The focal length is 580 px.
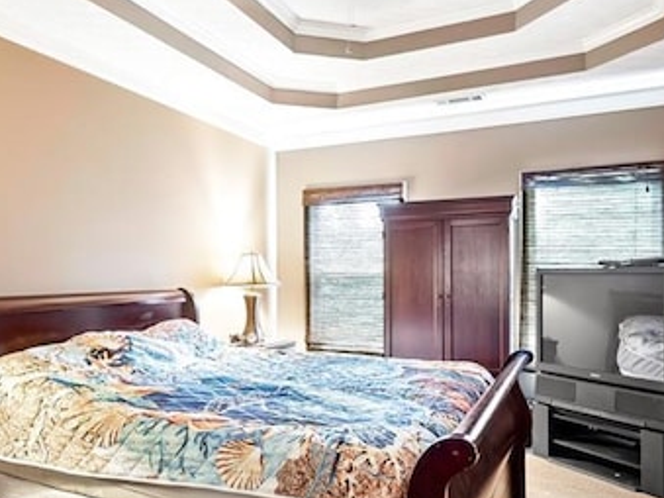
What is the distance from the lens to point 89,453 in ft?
6.45

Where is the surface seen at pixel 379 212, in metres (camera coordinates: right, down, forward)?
(0.38, -0.31, 5.33)

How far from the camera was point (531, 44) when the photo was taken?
421cm

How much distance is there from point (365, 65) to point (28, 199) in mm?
2585

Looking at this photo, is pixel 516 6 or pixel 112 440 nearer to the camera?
pixel 112 440

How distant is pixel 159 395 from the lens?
235 cm

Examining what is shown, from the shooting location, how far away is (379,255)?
5416 mm

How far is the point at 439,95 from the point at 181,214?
223 centimetres

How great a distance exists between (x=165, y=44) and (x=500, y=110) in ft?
9.35

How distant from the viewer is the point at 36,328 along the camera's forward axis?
9.26 feet

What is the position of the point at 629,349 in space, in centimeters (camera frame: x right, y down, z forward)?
(181, 64, 391)

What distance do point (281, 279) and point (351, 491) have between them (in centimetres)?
419

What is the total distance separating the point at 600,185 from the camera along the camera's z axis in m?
4.82

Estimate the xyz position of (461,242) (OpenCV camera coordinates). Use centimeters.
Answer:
(99, -4, 482)

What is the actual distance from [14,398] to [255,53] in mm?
2806

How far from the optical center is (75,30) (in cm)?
314

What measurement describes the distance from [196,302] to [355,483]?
9.92ft

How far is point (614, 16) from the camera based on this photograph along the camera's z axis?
3.88m

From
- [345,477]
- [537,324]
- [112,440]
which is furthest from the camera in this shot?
[537,324]

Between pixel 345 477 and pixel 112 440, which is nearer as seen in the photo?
pixel 345 477

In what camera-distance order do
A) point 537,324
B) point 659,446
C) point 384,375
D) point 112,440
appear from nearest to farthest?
1. point 112,440
2. point 384,375
3. point 659,446
4. point 537,324

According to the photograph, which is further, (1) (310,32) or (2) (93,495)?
(1) (310,32)

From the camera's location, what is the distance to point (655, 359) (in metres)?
3.79
